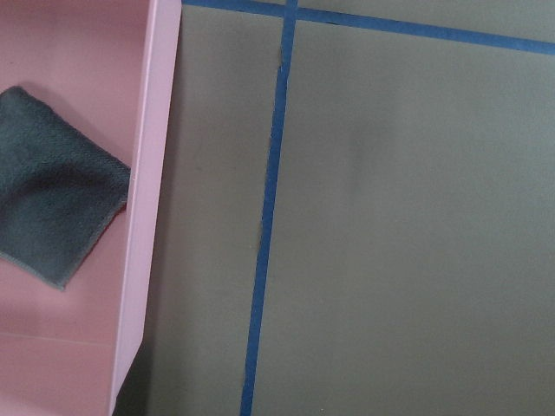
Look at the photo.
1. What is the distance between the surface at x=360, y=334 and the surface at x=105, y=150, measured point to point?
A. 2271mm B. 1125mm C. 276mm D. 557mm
C. 276mm
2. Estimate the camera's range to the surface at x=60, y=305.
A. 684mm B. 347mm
B. 347mm
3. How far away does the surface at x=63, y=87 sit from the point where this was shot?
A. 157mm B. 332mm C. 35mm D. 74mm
B. 332mm
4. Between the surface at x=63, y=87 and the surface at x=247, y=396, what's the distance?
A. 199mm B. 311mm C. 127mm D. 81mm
B. 311mm
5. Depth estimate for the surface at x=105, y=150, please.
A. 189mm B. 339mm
B. 339mm
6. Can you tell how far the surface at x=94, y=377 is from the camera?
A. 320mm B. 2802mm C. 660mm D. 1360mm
A. 320mm
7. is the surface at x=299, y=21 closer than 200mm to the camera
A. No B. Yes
A. No
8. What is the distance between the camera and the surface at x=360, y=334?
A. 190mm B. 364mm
B. 364mm
